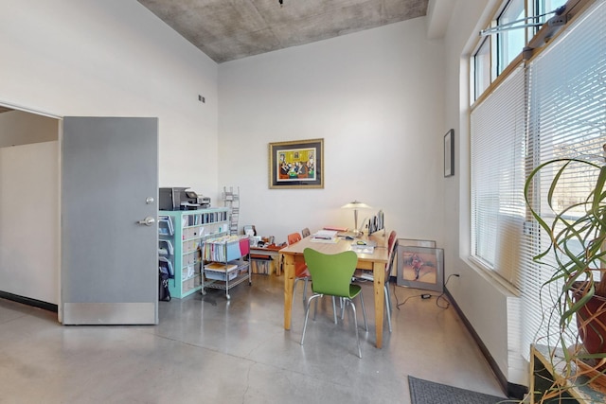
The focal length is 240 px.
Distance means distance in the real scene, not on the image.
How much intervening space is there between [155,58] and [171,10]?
0.69 m

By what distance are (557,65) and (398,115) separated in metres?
2.45

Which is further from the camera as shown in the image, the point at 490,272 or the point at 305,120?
the point at 305,120

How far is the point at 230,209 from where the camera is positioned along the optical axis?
4.50 metres

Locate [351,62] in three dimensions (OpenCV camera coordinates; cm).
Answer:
(80, -228, 393)

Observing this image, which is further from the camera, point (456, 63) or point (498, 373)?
point (456, 63)

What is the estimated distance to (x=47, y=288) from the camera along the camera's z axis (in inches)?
111

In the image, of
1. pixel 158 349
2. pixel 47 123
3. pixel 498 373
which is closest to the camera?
pixel 498 373

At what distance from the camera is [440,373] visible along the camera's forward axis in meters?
1.84

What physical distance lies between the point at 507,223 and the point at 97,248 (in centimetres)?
384

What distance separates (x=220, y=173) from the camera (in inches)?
190

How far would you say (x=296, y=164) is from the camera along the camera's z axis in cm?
427

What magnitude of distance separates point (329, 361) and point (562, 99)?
231 centimetres

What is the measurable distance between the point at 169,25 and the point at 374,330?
5.14 meters

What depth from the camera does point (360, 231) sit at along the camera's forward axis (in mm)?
3492

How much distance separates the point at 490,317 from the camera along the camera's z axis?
188 centimetres

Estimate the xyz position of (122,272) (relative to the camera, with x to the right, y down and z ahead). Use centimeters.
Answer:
(-192, 76, 256)

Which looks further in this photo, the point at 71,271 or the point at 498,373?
the point at 71,271

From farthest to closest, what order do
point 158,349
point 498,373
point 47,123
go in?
point 47,123 → point 158,349 → point 498,373

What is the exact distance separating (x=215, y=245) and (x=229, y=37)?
3459 mm

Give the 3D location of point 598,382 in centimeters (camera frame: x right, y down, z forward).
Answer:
(96, 58, 78)

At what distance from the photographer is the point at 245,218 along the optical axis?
15.2 ft

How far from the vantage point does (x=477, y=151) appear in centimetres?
242
